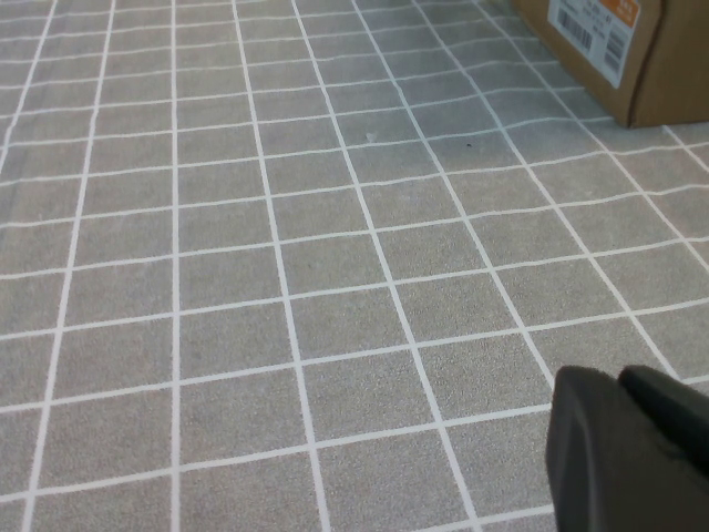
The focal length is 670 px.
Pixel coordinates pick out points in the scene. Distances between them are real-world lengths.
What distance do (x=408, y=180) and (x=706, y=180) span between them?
0.526 ft

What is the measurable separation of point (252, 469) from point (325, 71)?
31.2 cm

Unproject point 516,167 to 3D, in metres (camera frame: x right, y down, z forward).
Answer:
(0.093, -0.063, 0.377)

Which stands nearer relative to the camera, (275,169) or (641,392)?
(641,392)

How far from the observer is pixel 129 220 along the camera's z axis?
0.35 meters

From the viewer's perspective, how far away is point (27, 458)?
24.4 centimetres

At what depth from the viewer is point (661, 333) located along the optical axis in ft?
0.94

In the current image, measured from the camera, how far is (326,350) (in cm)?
28.0

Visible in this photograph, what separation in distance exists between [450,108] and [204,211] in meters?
0.17

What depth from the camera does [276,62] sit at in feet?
1.57

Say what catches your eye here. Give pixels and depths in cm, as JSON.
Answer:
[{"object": "printed label", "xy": [592, 26], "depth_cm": 42.2}]

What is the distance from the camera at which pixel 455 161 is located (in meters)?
0.38

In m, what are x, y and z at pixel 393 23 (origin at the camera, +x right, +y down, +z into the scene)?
(0.033, -0.200, 0.525)

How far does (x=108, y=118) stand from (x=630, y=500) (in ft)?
1.36

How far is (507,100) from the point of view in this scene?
43.3 cm

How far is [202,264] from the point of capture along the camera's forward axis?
0.32 meters

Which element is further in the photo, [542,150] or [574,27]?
[574,27]

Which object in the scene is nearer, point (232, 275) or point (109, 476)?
point (109, 476)
